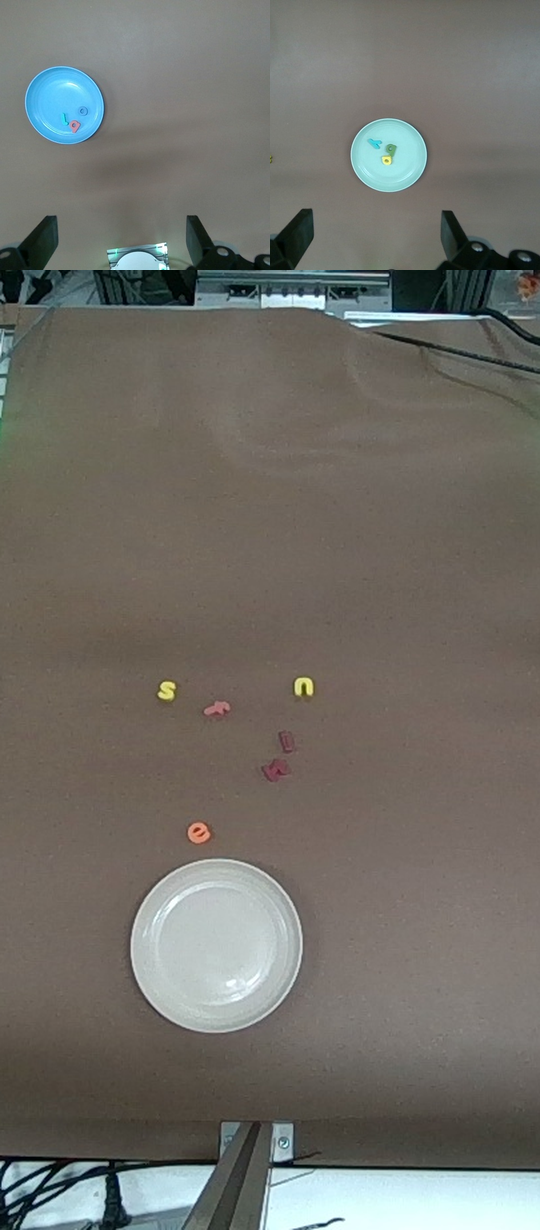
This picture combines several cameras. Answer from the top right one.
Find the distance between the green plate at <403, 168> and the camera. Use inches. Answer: ~23.3in
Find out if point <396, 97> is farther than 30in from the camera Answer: no
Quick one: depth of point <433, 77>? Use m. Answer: ~0.554m
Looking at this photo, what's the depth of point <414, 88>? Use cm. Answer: ~55.8cm
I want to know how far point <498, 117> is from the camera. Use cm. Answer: ~57.5cm
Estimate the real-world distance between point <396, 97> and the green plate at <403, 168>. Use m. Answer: ~0.193m
